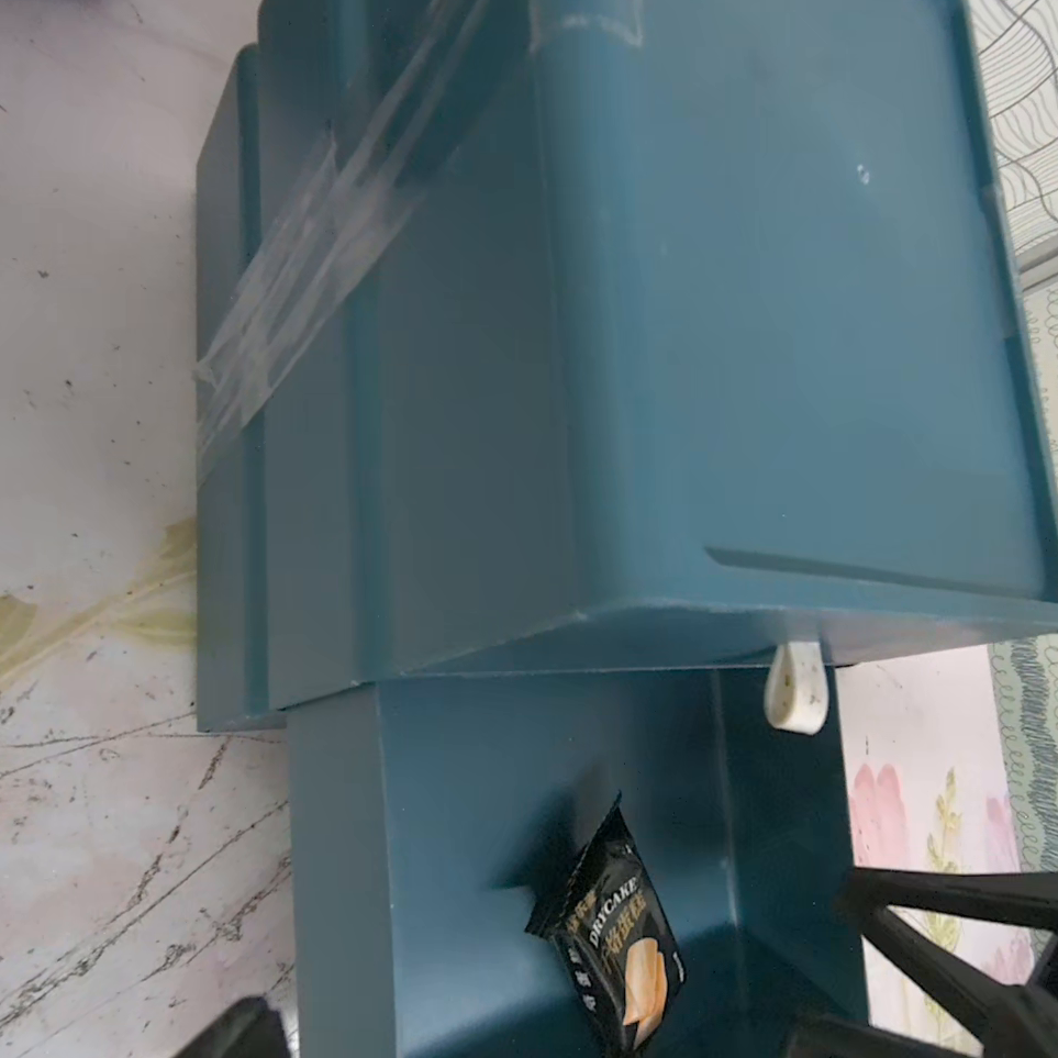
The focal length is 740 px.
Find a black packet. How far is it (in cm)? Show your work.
Pixel: (600, 917)
Edges: (568, 969), (669, 927)
Size in the image = √((669 - 568)² + (969 - 927)²) = 109 px
Actual size ≈ 4.0 cm
Depth = focal length · actual size / size in the image = 740 · 4.0 / 109 = 27.2 cm
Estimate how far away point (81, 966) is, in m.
0.23
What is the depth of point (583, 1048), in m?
0.28
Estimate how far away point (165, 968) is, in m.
0.24
